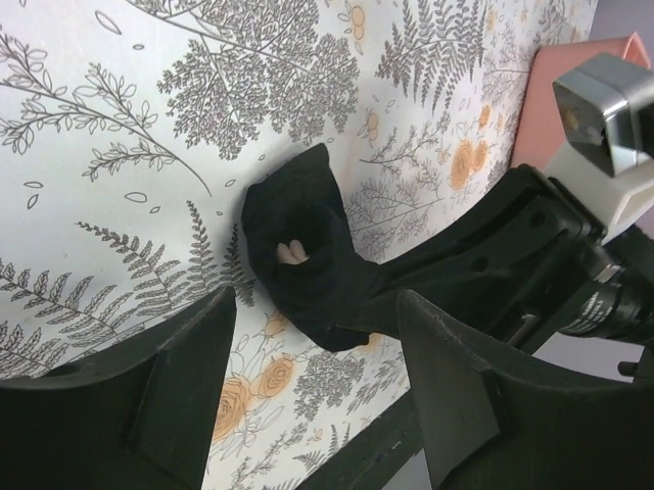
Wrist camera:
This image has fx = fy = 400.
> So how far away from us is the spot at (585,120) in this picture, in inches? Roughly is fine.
7 inches
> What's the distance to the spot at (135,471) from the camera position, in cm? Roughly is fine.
7 centimetres
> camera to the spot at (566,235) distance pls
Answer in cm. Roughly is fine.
17 centimetres
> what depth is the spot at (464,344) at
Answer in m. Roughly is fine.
0.09 metres
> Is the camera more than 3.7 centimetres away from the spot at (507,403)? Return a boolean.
True
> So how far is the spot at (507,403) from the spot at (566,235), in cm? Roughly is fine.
14 centimetres
